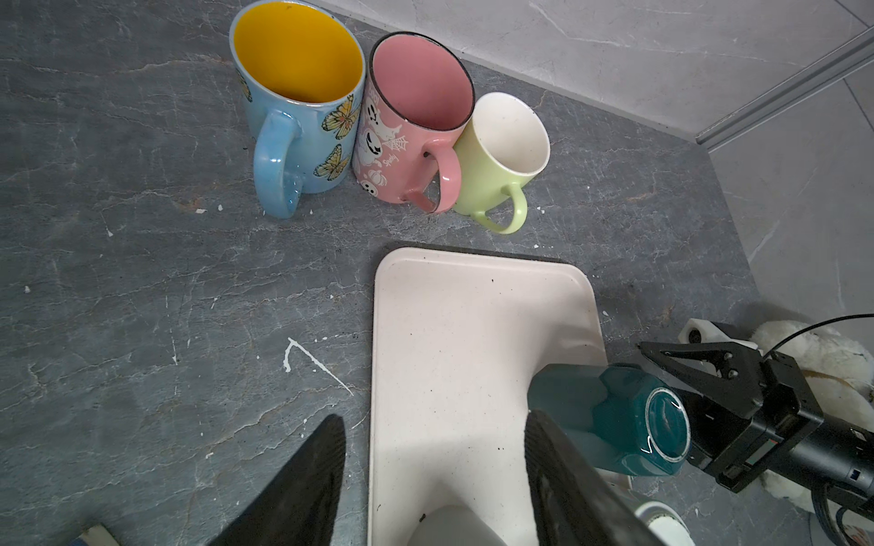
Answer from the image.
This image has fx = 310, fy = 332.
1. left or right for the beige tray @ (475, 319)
Right, as far as I can tell.
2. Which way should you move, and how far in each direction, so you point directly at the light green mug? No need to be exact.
Shift 0.07 m right and 0.04 m up.
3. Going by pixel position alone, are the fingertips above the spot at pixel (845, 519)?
Yes.
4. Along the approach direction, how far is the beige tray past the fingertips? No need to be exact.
It's 0.20 m.
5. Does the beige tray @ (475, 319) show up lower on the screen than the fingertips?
No.
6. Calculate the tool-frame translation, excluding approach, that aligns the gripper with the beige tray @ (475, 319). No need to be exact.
The gripper should go 0.04 m right and 0.11 m down.
